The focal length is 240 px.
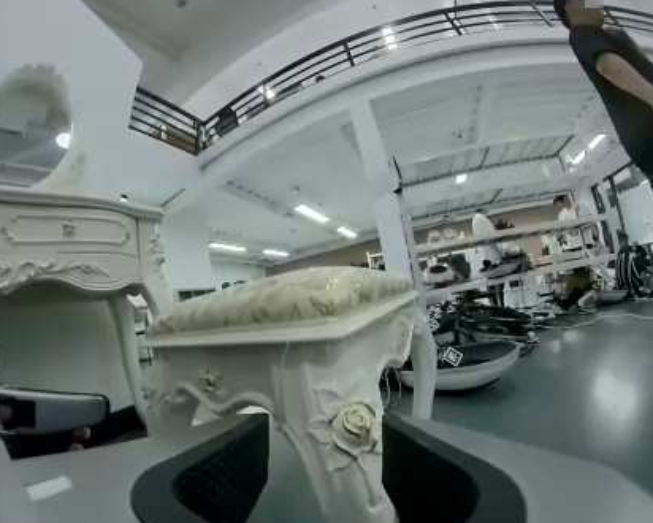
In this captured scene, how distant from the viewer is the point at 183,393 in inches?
7.13

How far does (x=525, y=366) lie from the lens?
724 millimetres

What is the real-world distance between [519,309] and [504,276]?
340mm

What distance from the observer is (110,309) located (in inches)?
28.43

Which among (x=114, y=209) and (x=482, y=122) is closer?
(x=114, y=209)

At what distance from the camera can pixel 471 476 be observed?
44 millimetres

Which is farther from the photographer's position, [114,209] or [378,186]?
[378,186]

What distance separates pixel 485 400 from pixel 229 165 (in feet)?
11.53

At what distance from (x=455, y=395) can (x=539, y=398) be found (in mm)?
271

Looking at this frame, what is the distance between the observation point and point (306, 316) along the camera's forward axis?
0.425 feet

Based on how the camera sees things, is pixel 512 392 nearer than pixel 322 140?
Yes

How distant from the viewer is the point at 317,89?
8.115 ft

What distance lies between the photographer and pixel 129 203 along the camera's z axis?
1.842ft

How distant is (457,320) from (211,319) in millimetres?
1254

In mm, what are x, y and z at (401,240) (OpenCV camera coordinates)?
(672, -200, 2105)

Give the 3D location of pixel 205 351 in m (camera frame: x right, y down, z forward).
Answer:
(-0.090, 0.064, 0.158)

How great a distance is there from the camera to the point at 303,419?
0.365ft

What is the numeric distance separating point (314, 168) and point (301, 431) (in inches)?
159.03

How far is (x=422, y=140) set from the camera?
132.73 inches

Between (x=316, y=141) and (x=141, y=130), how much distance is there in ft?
7.59

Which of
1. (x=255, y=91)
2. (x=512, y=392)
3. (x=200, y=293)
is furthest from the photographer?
(x=200, y=293)

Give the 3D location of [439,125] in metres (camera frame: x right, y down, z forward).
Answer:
(1.589, -1.966, 3.079)

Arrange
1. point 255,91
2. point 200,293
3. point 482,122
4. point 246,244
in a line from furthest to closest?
point 246,244, point 200,293, point 255,91, point 482,122
